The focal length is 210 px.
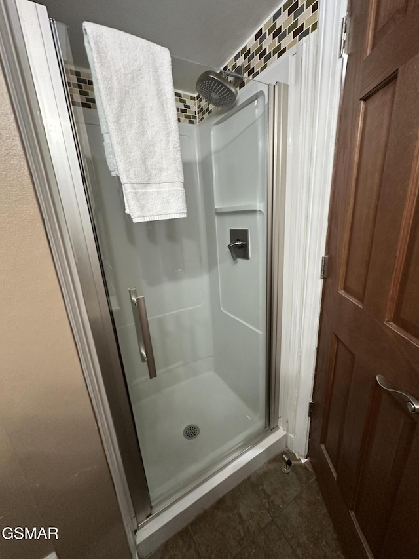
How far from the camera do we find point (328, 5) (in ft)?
2.27

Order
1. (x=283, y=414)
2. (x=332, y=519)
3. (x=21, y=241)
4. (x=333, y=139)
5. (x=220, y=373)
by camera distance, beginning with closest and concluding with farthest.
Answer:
(x=21, y=241) → (x=333, y=139) → (x=332, y=519) → (x=283, y=414) → (x=220, y=373)

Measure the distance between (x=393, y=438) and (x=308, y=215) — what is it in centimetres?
78

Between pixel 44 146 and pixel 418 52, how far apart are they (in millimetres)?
877

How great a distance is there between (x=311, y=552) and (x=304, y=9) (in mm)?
2086

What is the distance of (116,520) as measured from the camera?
30.3 inches

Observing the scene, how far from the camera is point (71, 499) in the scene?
0.68 metres

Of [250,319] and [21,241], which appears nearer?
[21,241]

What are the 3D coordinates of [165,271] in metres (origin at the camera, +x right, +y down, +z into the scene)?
(-0.33, -0.06, 1.62)

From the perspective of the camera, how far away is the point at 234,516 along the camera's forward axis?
39.2 inches

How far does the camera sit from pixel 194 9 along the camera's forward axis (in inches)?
34.6

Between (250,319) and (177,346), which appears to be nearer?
(250,319)

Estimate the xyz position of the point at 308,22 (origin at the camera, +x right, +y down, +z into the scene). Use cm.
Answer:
(36, -93, 78)

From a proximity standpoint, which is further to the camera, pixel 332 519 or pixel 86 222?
pixel 332 519

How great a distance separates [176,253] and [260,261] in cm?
70

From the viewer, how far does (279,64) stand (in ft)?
2.97

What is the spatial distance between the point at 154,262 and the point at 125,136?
915 millimetres

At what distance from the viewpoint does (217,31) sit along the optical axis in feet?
3.27

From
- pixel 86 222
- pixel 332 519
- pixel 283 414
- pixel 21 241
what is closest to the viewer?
pixel 21 241

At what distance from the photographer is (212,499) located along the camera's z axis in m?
1.04

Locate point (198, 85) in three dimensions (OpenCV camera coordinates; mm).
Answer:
(-51, -916, 1016)

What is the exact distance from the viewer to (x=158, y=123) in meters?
0.76

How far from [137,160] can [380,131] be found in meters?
0.73
